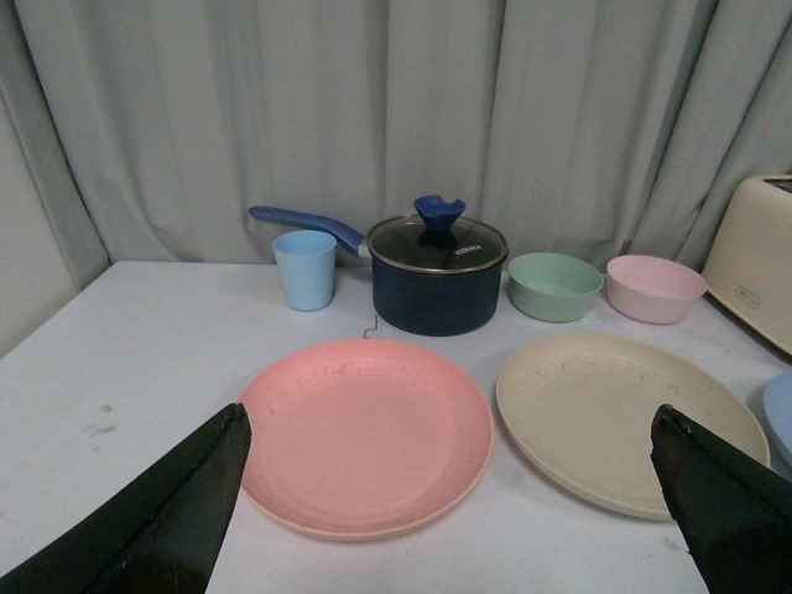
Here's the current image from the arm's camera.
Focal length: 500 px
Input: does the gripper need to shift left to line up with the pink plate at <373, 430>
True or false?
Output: true
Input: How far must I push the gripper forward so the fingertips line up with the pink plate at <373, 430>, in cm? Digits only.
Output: 25.4
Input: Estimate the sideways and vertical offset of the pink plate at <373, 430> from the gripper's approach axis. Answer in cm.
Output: left by 2.9, down by 25.3
